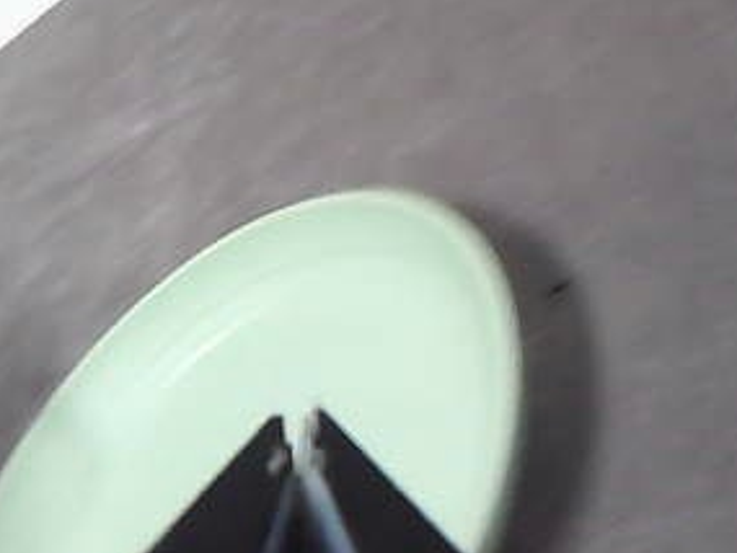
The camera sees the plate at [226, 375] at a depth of 370 millimeters.
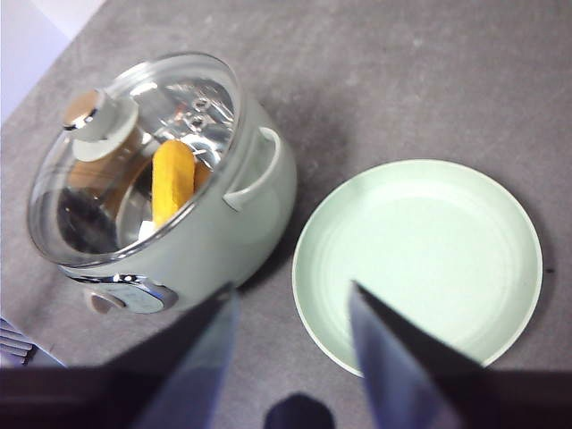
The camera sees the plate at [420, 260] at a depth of 352 millimeters.
